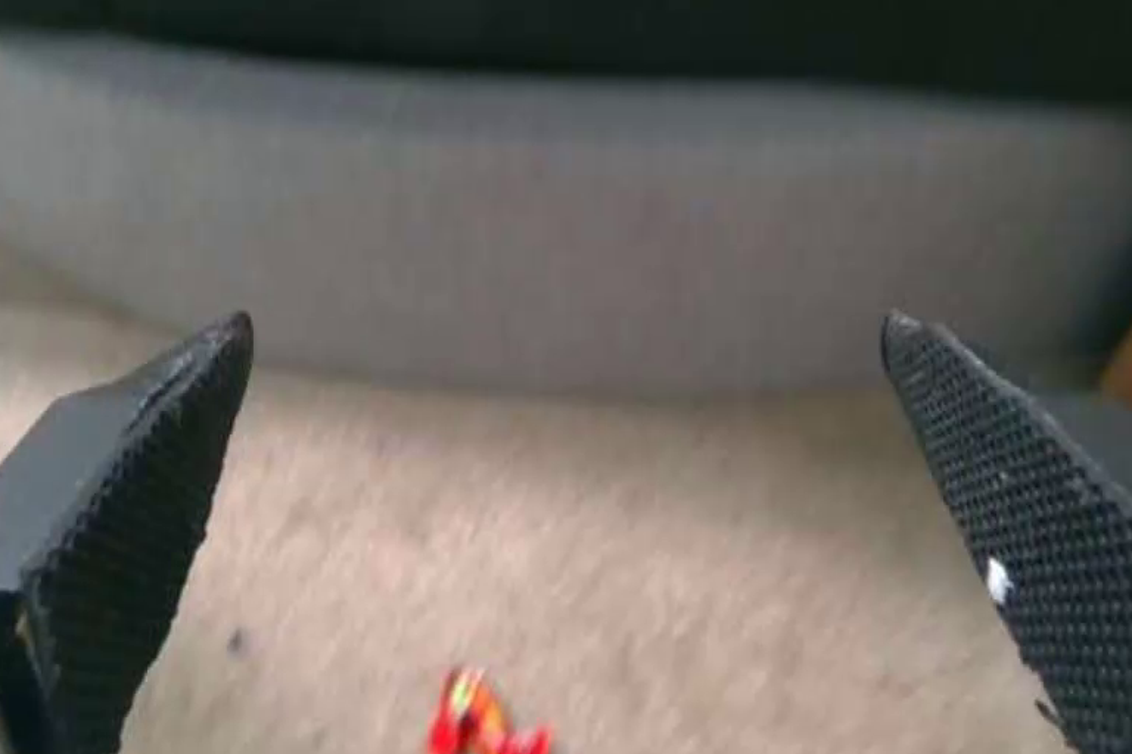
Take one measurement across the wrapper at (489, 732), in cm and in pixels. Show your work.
Physical size ≈ 7.3 cm
Edges: (431, 724), (552, 741)
Size in the image = √((552 − 431)² + (741 − 724)²) = 122 px
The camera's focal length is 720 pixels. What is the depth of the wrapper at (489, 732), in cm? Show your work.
Distance from the camera = focal length × physical size / size in the image = 720 × 7.3 / 122 = 43.1 cm
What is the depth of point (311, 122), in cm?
41.5
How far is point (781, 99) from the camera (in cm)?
37.7
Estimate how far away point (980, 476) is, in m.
0.094
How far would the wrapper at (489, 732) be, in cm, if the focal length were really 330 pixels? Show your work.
Distance from the camera = focal length × physical size / size in the image = 330 × 7.3 / 122 = 19.7 cm
